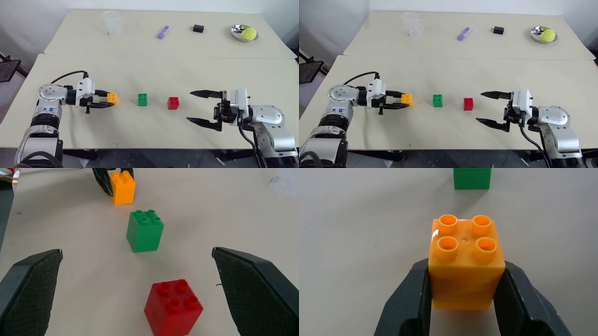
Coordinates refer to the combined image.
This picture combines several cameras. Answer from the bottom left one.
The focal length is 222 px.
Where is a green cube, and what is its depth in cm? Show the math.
Position in the image: (144, 230)
Endpoints: (145, 210), (145, 251)
Span in pixels = 251 - 210 = 41 px
True span: about 4.9 cm
Distance = focal length * true span / span in pixels = 222 * 4.9 / 41 = 26.5 cm
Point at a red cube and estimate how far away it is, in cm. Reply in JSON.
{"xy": [172, 308], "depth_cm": 15.5}
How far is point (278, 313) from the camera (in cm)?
6.2
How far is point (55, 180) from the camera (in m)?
0.404
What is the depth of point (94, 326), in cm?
18.6
